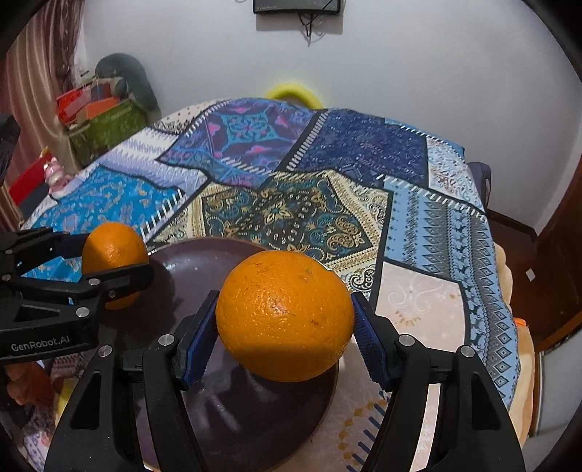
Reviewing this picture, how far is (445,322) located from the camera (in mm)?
145

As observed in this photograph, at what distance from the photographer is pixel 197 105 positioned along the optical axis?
380 millimetres

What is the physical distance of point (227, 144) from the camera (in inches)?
12.84

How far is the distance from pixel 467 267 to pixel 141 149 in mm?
529

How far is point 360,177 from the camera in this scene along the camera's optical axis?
0.269 metres

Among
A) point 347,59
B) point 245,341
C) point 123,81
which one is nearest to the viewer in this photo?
point 245,341

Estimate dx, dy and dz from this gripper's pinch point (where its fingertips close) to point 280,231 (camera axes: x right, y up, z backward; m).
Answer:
(-0.005, 0.045, -0.094)

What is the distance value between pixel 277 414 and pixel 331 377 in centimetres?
4.1

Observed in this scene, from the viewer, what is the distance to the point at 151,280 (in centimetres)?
12.8

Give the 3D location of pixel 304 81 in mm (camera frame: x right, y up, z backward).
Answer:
(98, 783, -906)

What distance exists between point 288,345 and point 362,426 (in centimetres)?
10.0

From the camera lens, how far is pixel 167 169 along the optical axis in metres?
0.296

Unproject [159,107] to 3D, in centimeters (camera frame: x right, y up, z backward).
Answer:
(-81.7, 87.3, -111.9)

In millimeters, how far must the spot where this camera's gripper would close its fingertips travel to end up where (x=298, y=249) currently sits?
88

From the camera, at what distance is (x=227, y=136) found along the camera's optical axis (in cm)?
33.2

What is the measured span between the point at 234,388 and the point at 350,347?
0.279 feet

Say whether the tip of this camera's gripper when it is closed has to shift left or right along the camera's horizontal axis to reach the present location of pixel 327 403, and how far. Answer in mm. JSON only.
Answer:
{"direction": "right", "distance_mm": 24}

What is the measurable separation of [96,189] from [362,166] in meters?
0.396

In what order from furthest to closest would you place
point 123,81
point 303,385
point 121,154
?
1. point 123,81
2. point 121,154
3. point 303,385

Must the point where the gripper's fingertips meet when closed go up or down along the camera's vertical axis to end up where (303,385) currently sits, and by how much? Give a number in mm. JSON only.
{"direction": "down", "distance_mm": 55}

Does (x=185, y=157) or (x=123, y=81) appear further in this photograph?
(x=123, y=81)

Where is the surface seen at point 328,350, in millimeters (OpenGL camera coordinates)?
(18, -46, -84)

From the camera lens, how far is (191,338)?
7.4 cm

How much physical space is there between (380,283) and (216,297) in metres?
0.141

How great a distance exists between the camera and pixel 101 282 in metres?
0.089

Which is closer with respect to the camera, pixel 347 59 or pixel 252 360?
pixel 252 360

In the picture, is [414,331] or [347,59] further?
[347,59]
